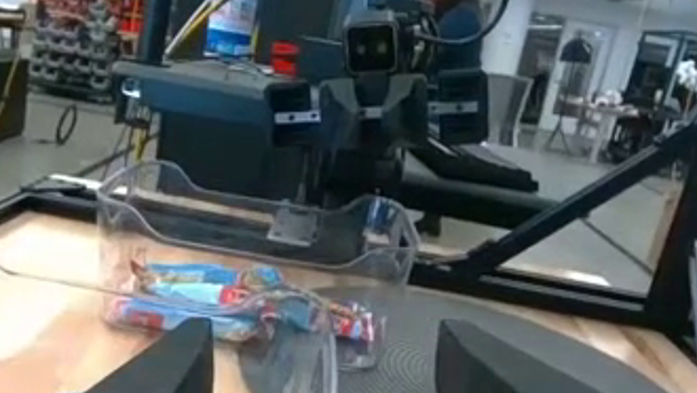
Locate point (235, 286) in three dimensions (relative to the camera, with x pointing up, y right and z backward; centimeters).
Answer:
(-7.0, -8.8, -52.1)

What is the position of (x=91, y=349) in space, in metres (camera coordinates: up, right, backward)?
(-0.096, -0.161, -0.408)

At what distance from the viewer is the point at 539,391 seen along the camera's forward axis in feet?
0.264

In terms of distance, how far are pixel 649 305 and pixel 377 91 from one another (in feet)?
1.249

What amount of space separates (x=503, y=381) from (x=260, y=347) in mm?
383

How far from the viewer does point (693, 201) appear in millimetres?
717

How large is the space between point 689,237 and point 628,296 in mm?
81

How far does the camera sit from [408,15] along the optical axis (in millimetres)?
562

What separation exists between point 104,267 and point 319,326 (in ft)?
0.588

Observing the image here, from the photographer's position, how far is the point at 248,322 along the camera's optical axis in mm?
473

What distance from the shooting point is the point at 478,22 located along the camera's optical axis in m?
0.599

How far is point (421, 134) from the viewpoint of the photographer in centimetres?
55.7

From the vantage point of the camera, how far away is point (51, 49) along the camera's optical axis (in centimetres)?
378.1

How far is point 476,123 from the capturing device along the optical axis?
22.06 inches

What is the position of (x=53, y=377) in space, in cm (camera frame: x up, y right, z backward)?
(-10.4, -16.9, -37.0)

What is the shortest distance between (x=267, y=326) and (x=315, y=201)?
20.3 cm

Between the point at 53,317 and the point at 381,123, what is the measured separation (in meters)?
0.288

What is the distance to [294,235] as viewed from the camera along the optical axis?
57.3cm
